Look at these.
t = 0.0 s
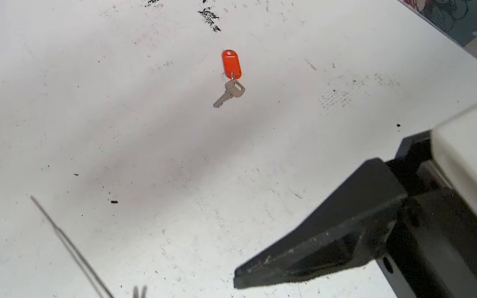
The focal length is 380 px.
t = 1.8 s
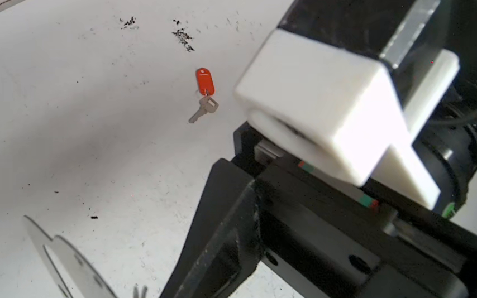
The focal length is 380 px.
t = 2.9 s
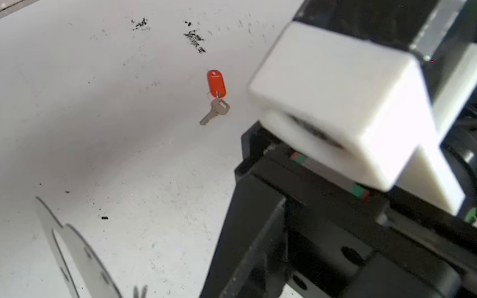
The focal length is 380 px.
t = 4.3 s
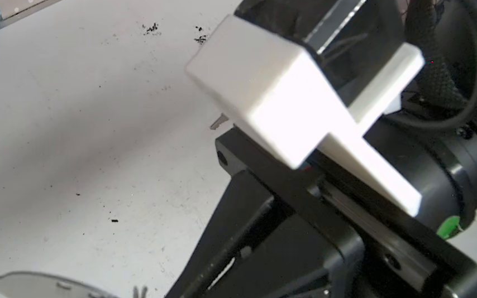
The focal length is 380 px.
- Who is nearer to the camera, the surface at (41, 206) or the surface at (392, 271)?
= surface at (392, 271)
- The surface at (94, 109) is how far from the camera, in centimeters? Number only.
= 49.7
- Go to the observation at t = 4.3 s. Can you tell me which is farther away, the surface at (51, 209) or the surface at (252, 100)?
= surface at (51, 209)
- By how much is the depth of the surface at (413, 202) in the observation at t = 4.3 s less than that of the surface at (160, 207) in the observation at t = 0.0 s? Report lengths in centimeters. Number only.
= 28.6
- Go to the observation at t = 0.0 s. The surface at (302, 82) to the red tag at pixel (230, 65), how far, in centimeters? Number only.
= 10.3
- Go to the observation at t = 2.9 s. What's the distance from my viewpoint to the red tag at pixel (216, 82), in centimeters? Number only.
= 57.0
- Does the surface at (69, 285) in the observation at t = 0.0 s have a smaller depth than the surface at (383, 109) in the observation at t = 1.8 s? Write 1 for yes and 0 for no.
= 0
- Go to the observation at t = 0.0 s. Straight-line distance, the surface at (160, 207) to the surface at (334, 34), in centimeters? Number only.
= 37.7
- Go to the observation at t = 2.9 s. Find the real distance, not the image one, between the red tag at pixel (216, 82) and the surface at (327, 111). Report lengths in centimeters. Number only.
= 48.3
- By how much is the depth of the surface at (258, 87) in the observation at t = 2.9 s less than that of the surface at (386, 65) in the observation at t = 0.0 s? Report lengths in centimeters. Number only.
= 51.4
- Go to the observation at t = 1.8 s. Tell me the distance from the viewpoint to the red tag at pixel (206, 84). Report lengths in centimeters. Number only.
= 56.5
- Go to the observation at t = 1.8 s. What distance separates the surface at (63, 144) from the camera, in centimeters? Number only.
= 45.4
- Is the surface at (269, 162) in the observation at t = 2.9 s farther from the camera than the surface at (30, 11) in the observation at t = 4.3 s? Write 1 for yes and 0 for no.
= 0
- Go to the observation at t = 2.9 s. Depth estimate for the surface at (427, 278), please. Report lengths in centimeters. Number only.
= 13.7
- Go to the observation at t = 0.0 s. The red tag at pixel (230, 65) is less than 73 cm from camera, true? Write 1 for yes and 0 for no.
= 1
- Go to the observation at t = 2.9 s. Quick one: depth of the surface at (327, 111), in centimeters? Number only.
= 9.8
